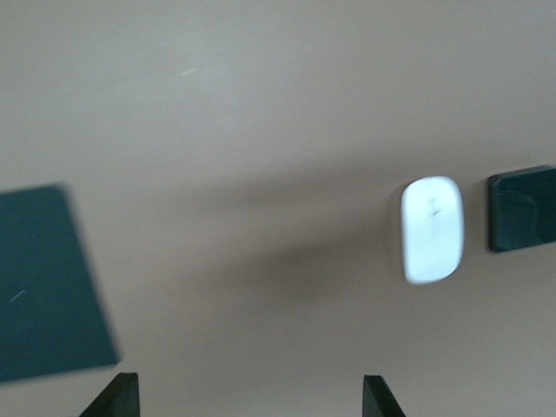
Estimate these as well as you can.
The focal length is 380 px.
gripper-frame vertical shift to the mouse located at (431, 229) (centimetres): 5.3 up
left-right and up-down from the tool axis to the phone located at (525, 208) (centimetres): 27.6 to the right; 7.4 up
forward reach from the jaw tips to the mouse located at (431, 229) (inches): 9.5
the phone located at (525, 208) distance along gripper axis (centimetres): 24.6
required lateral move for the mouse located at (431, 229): right
